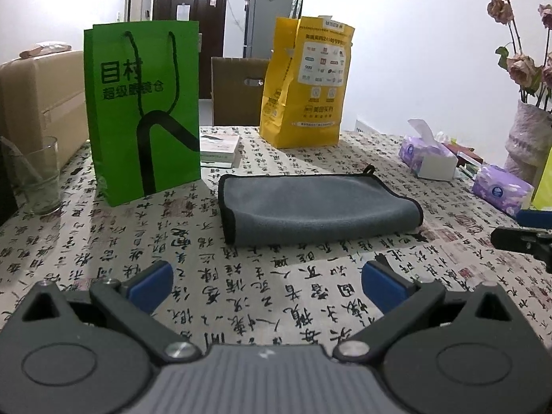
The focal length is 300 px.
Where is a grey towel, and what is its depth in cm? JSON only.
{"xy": [343, 217], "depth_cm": 39.3}
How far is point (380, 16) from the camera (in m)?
1.376
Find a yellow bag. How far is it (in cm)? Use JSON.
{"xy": [305, 78], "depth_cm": 59.9}
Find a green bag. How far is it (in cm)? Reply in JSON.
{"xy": [140, 68], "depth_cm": 36.5}
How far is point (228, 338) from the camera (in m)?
0.241
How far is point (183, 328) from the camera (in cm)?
24.4
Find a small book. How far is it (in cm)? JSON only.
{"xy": [217, 148], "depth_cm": 58.5}
